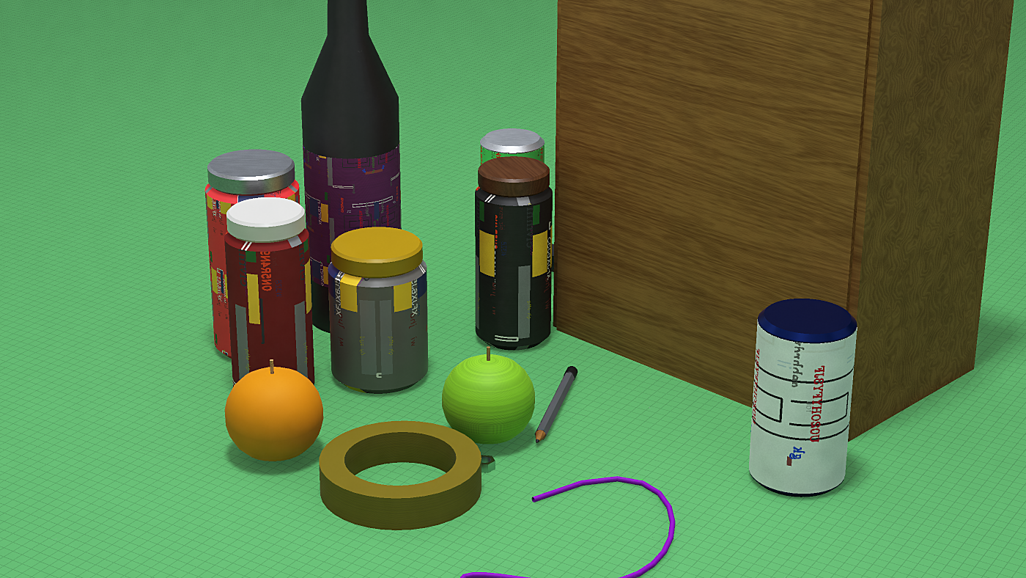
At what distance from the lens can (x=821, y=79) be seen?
132.8cm

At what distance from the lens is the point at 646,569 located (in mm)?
1246

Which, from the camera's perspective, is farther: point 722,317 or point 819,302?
point 722,317

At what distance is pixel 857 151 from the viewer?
52.15 inches

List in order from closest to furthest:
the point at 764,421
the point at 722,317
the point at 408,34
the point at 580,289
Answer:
the point at 764,421, the point at 722,317, the point at 580,289, the point at 408,34

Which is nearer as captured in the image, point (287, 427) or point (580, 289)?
point (287, 427)

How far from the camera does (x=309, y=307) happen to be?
4.754 ft

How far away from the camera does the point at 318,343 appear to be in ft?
5.115

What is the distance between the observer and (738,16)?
1362 millimetres

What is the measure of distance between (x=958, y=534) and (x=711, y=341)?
0.845 feet

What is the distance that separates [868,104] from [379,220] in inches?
16.44

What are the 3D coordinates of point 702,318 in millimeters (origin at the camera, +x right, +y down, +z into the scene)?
(141, 22, 1468)

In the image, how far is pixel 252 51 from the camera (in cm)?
229.1

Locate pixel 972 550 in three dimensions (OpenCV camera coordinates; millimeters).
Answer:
(298, 169, 1275)

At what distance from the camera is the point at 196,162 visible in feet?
6.376

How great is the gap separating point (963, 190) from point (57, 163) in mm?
929

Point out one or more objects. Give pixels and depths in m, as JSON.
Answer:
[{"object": "jar", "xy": [269, 287], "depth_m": 1.416}, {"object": "nut", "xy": [487, 463], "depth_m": 1.364}]

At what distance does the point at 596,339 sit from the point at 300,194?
428 millimetres
